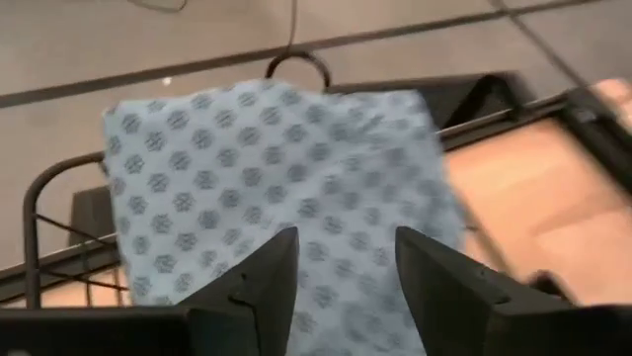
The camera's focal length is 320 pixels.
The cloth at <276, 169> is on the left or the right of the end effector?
left
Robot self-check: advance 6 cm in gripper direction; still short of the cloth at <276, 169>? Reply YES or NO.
YES
